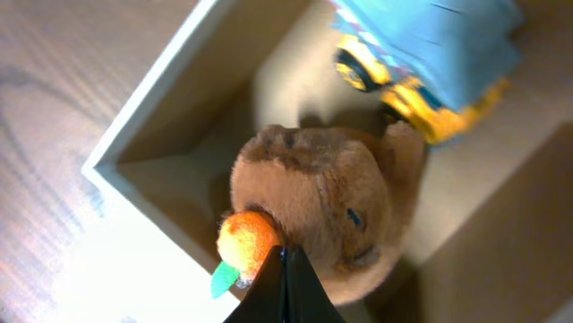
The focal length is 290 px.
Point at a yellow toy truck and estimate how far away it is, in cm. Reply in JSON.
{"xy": [430, 62], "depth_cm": 12.4}
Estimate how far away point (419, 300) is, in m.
0.185
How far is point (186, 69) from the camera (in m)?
0.126
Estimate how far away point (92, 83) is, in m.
0.223
